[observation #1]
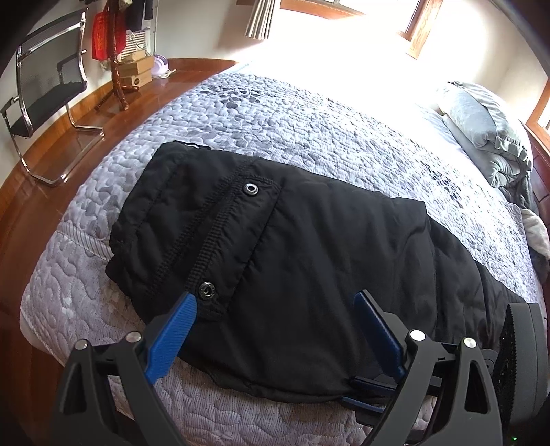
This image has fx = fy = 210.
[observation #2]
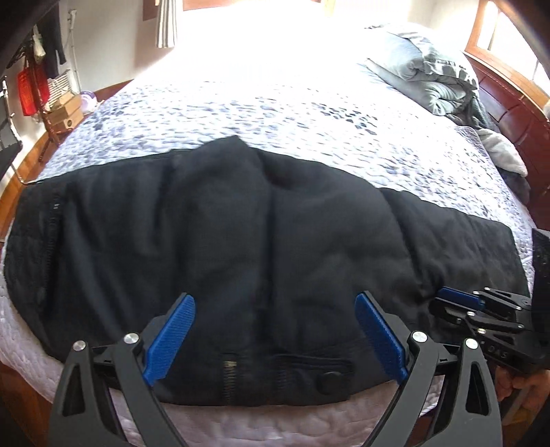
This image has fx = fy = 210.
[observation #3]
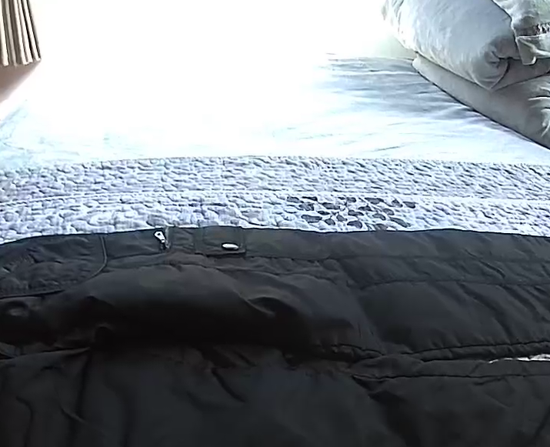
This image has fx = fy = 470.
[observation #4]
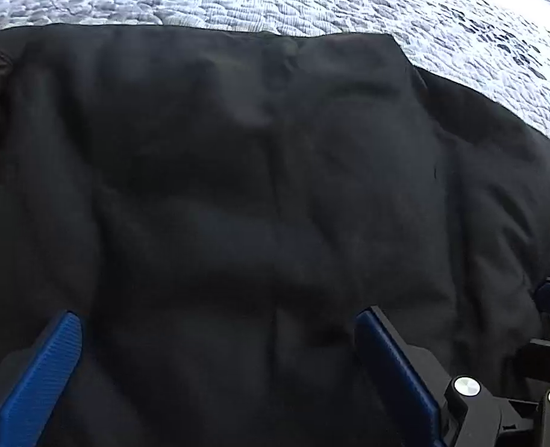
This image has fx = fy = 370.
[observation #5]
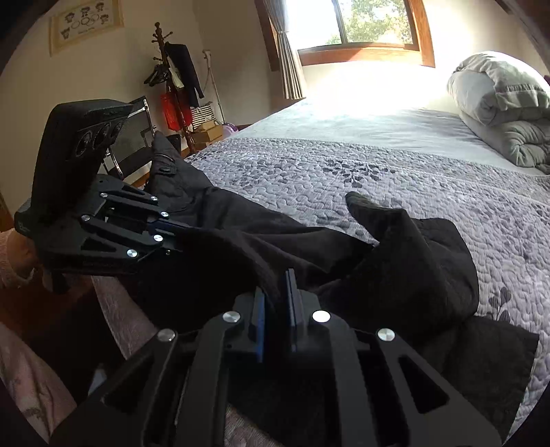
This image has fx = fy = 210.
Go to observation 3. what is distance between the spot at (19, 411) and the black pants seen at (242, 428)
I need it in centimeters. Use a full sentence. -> The vector from the spot at (19, 411) to the black pants seen at (242, 428) has a length of 16.6 cm.
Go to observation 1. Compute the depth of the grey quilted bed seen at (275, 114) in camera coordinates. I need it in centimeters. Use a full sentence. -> The z-distance from the camera to the grey quilted bed seen at (275, 114) is 36.7 cm.
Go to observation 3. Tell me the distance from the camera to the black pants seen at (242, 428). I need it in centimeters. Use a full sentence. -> The camera's distance to the black pants seen at (242, 428) comes out to 30.5 cm.
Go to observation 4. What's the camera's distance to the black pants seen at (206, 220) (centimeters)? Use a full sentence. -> The range from the camera to the black pants seen at (206, 220) is 12.7 cm.
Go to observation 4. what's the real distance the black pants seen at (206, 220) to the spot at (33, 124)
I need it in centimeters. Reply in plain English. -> Straight-line distance, the black pants seen at (206, 220) to the spot at (33, 124): 8.5 cm.
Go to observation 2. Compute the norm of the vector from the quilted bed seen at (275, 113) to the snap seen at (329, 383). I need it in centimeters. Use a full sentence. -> distance from the quilted bed seen at (275, 113) to the snap seen at (329, 383) is roughly 42.3 cm
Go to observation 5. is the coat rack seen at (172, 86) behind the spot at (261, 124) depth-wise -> Yes.
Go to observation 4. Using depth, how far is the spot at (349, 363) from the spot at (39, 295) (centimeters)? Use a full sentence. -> The spot at (349, 363) and the spot at (39, 295) sit about 10.8 cm from each other.
